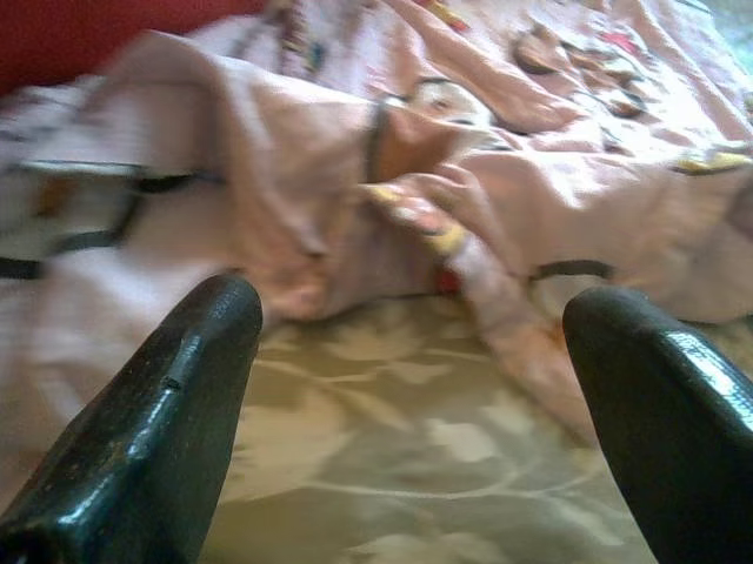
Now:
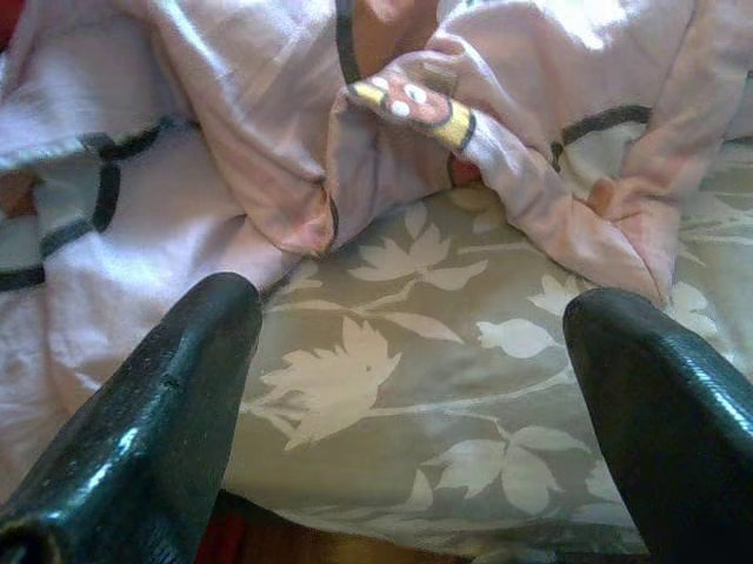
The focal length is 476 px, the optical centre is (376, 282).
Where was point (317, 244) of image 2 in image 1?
[304, 309]
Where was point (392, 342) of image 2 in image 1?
[347, 419]
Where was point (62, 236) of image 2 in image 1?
[77, 243]
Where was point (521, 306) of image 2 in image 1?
[475, 412]
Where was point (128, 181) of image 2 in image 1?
[153, 213]
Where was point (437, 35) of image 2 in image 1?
[448, 166]
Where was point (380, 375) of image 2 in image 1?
[329, 448]
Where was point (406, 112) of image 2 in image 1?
[410, 217]
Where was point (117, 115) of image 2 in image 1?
[162, 156]
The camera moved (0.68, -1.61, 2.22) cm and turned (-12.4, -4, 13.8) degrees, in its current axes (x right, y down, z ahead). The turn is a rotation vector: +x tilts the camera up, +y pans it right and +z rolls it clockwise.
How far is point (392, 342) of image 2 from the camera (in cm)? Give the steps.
Match in image 1: (347, 419)
Lens distortion: small
Corrected for the turn = (347, 419) rotated by (12.4, 4, -13.8) degrees = (401, 312)
Parallax in y = 312 - 342 = -30 px
Pixels from centre = 312 - 282 = 30 px
Depth = (focal length * move down - pixels from centre * move ahead) / parallax = (476 * (-1.61) - 30 * 2.22) / (-30) = (-766.36 - 66.6) / (-30) = -832.96 / (-30) = 27.8 cm
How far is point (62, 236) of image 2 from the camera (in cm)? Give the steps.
Match in image 1: (77, 243)
Lens distortion: small
Corrected for the turn = (77, 243) rotated by (12.4, 4, -13.8) degrees = (102, 210)
Parallax in x = 102 - 62 = 40 px
Pixels from centre = 102 - 376 = -274 px
Depth = (focal length * move right - pixels from centre * move ahead) / parallax = (476 * 0.68 - (-274) * 2.22) / 40 = (323.68 - (-608.28)) / 40 = 931.96 / 40 = 23.3 cm
